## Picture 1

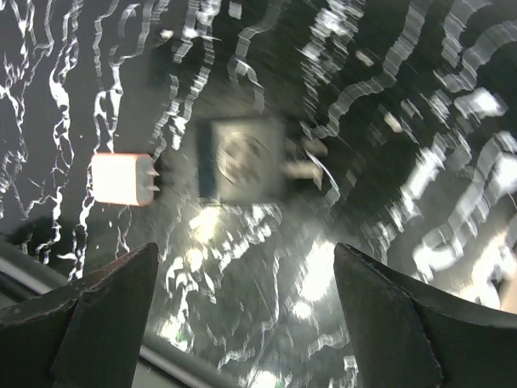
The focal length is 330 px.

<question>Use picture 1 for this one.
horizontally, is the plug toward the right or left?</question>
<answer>left</answer>
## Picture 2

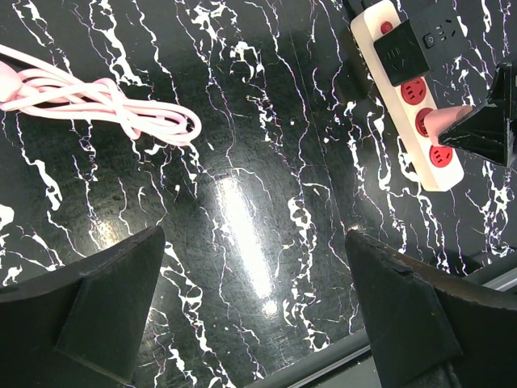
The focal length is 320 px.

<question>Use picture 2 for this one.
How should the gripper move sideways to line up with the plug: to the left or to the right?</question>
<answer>right</answer>
